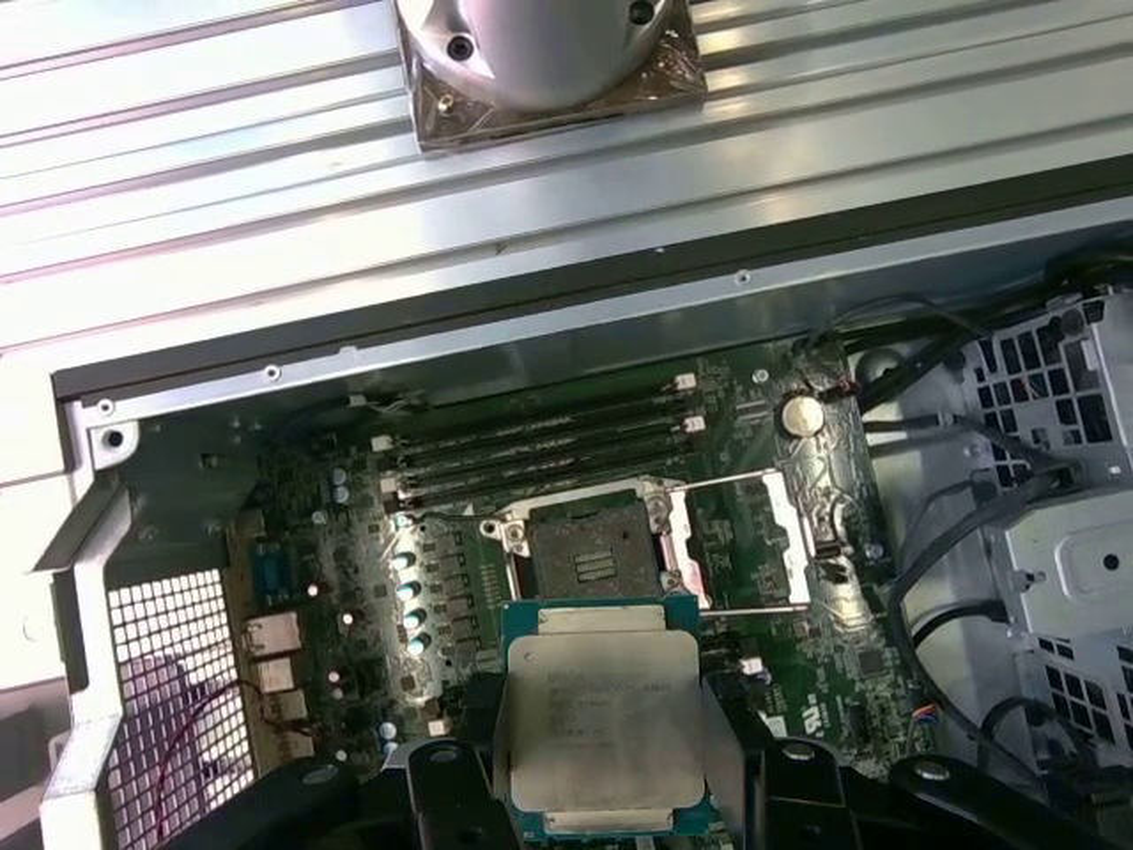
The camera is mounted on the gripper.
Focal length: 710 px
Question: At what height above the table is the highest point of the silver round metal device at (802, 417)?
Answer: It reaches 1.9 cm.

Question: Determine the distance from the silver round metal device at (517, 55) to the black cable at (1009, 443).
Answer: I get 29.7 cm.

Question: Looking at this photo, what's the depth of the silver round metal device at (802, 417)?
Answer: Its depth is about 34.2 cm.

